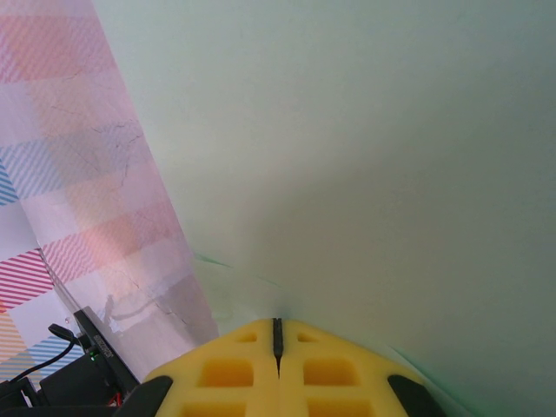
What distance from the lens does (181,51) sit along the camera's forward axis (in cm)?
8.2

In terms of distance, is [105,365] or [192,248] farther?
[105,365]

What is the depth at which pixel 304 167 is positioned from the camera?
6.8 centimetres

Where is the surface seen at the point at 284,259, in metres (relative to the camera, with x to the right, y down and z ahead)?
(0.003, 0.012, 0.084)

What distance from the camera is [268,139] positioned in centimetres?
7.2

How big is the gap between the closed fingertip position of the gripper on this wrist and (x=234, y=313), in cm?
2.6

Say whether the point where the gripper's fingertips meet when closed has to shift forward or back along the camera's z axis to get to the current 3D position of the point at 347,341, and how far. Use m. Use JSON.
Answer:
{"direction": "back", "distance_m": 0.018}

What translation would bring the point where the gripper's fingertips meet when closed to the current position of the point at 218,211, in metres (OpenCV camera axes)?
(-0.017, -0.035, 0.005)

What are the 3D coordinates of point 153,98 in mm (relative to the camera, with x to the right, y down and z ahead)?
(-36, -33, 101)

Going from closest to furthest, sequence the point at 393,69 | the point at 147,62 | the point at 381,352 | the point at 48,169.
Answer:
1. the point at 393,69
2. the point at 381,352
3. the point at 147,62
4. the point at 48,169

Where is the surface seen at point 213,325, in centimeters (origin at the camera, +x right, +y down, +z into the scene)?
(-2.4, 4.5, 13.3)

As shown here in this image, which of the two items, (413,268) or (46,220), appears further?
(46,220)

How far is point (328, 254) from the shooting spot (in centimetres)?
7.2

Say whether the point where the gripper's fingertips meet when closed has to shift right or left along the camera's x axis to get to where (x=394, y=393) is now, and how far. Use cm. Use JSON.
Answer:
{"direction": "right", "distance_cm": 1.9}

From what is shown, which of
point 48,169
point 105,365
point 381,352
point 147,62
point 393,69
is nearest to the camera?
point 393,69

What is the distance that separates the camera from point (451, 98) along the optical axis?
44 mm

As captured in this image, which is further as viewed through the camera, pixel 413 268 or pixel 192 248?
pixel 192 248

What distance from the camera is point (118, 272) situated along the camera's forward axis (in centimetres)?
21.3

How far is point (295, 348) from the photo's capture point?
0.07 metres

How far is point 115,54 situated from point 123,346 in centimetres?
27.7

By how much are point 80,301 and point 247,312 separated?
39.7 centimetres

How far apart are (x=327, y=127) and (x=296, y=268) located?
36 mm

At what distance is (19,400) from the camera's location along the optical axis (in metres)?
0.32

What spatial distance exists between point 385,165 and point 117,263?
0.19m

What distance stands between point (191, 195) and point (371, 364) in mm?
69

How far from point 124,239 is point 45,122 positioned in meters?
0.10

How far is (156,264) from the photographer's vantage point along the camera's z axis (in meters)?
0.15
